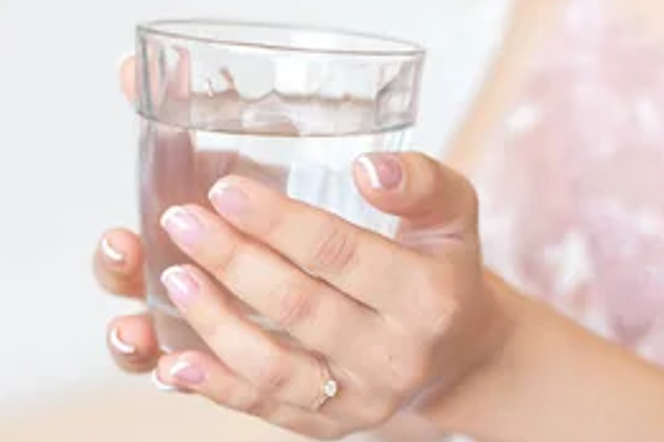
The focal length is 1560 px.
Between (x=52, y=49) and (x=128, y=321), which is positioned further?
(x=52, y=49)

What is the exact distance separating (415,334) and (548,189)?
1.17 ft

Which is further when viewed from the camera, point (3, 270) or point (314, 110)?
point (3, 270)

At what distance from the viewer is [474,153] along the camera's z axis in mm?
930

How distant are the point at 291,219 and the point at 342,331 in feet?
0.16

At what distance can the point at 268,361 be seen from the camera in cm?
52

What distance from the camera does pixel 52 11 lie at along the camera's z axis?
6.31ft

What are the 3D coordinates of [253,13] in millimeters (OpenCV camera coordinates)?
(-107, -280, 2127)

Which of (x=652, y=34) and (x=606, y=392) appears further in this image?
(x=652, y=34)

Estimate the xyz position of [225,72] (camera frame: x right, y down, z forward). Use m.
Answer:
(-0.04, -0.05, 0.56)

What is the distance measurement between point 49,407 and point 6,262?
20 centimetres

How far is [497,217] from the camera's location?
0.86m

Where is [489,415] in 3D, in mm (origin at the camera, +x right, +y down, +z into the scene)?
(61, 75, 599)

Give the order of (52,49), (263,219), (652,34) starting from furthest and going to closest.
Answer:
(52,49) → (652,34) → (263,219)

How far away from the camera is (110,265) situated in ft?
2.00

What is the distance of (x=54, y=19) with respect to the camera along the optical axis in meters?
1.93

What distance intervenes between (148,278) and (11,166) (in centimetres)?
139

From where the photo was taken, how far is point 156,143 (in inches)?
22.7

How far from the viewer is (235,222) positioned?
1.63 feet

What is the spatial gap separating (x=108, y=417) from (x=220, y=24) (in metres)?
1.40

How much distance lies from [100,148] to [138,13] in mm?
178

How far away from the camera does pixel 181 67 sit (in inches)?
22.3

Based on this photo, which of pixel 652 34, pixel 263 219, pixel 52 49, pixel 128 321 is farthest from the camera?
pixel 52 49
